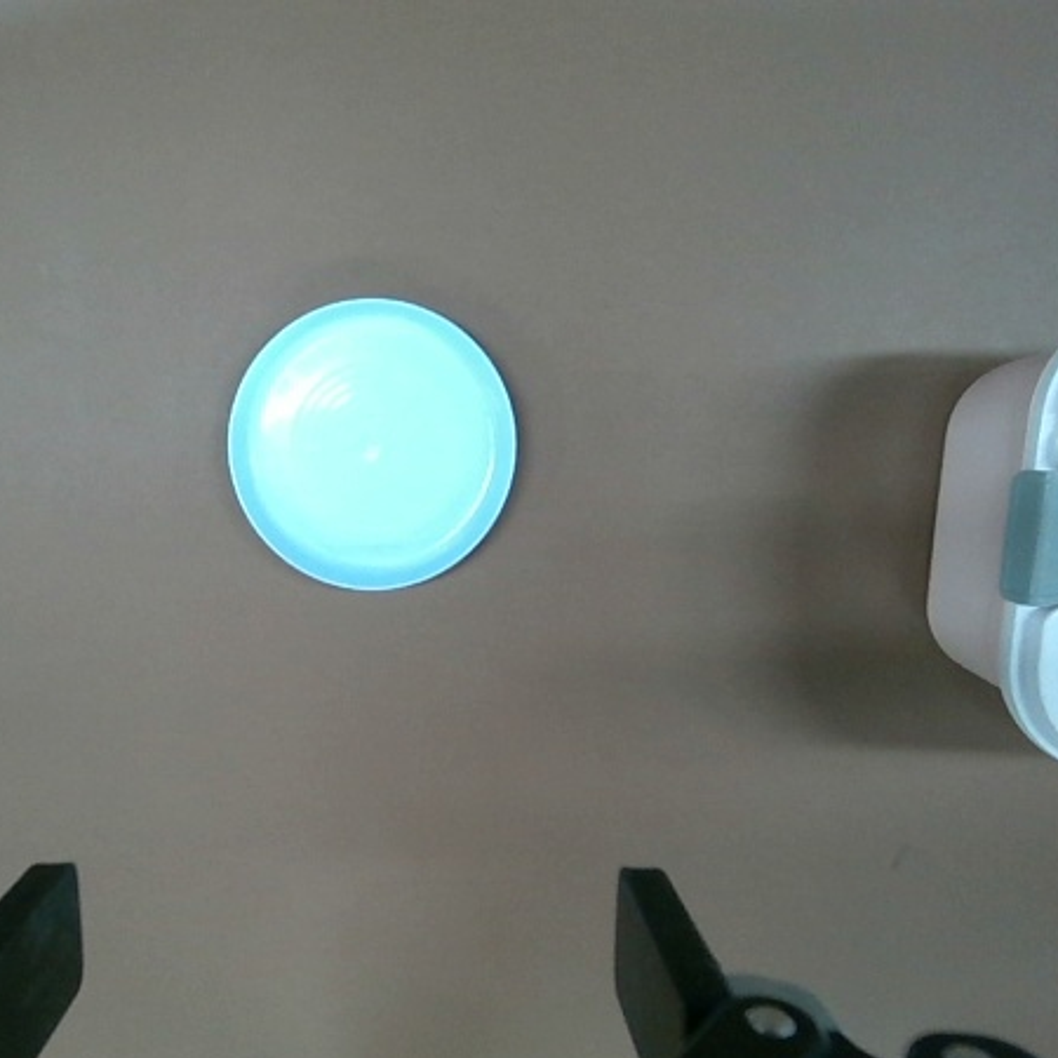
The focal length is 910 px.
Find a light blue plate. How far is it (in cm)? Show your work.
Position in the image: (375, 429)
Opposite edges: (372, 299), (372, 588)
Apparent size = 588 - 299 = 289 px
True size ≈ 18.5 cm
Depth = focal length · true size / apparent size = 910 · 18.5 / 289 = 58.3 cm
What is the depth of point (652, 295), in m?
0.58
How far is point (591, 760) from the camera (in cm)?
62.0
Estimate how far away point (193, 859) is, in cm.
64.8
